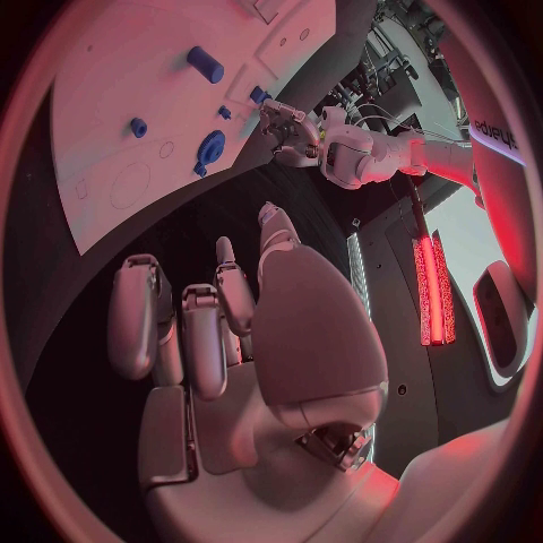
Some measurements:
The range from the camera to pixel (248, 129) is 305 mm.
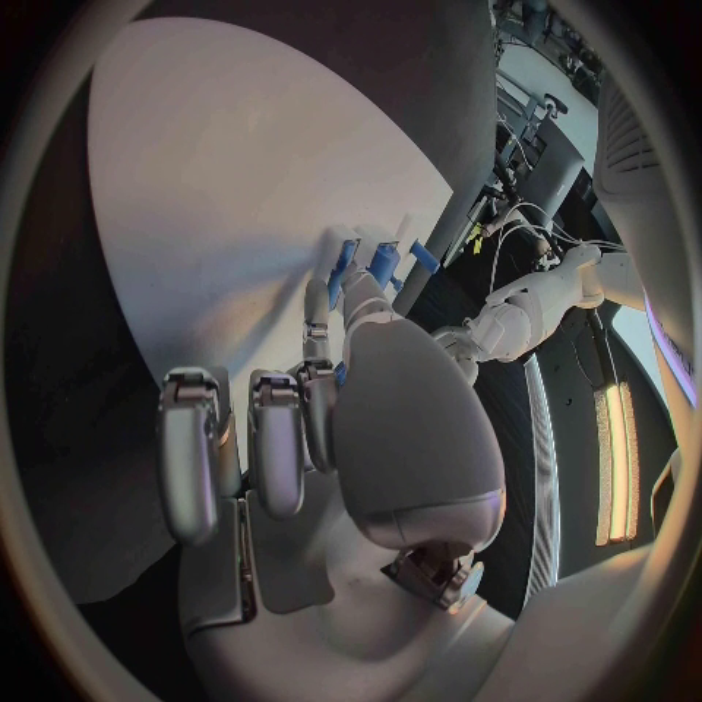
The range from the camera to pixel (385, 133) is 90 mm.
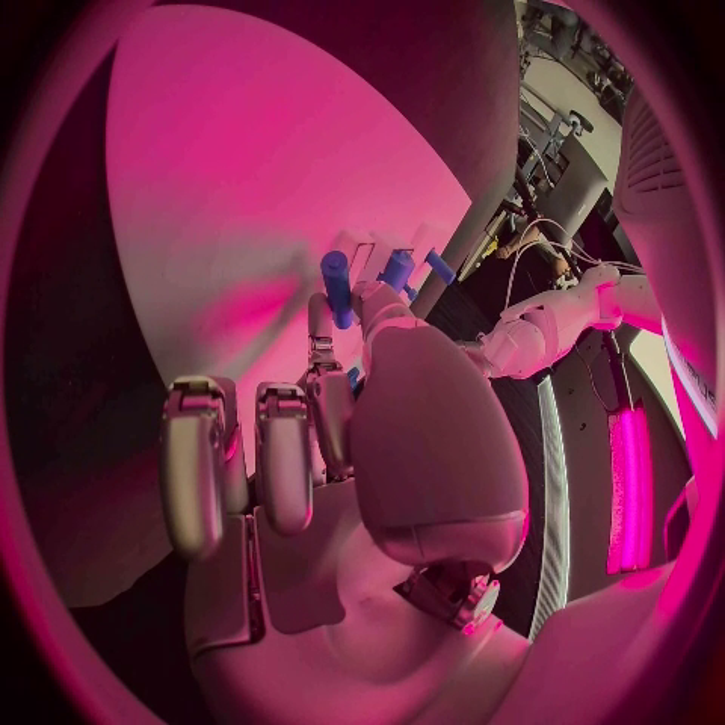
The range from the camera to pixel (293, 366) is 179 mm.
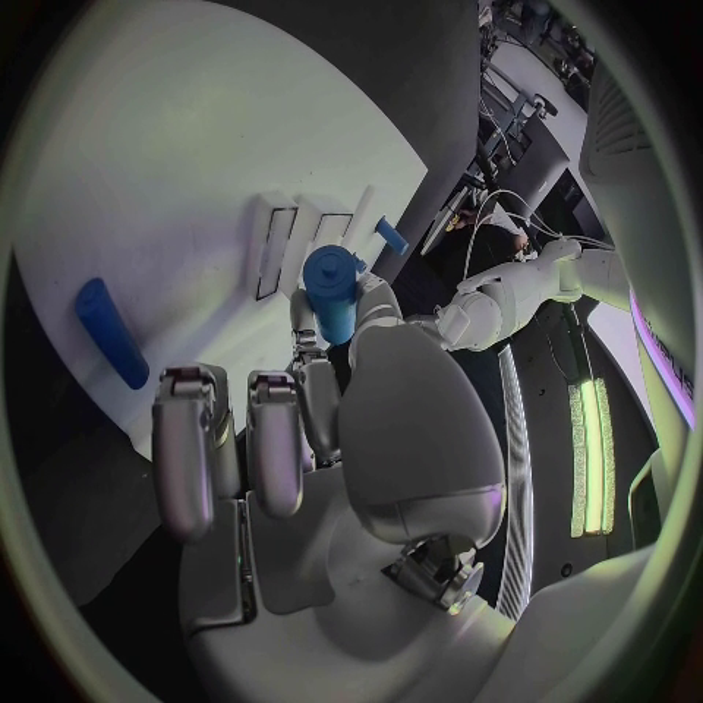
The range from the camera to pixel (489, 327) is 284 mm.
